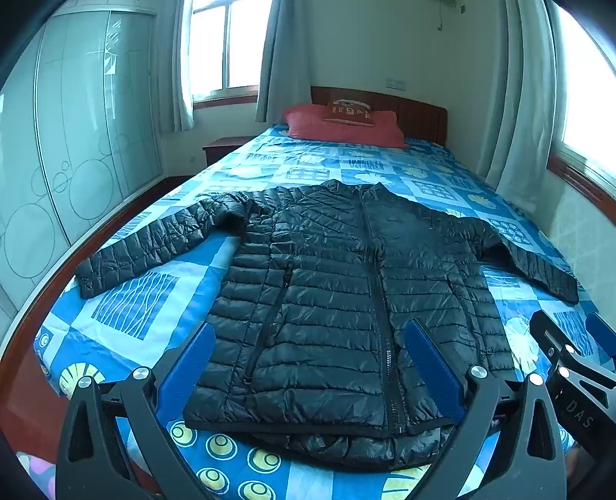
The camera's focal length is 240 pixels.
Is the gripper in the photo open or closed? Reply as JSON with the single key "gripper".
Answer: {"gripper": "open"}
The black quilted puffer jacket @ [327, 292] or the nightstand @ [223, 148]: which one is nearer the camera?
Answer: The black quilted puffer jacket
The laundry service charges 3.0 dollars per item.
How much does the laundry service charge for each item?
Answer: The laundry service charges 3.0 dollars per item.
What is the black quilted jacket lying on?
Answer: The jacket is lying on the bed, on top of its blue patterned cover.
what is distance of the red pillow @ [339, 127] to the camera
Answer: 52.8 in
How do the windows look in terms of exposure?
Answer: The windows look overexposed, with bright white daylight washing out the view outside.
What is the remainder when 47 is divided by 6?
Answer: The remainder is 5.
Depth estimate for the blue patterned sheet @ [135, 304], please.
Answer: 12.7 in
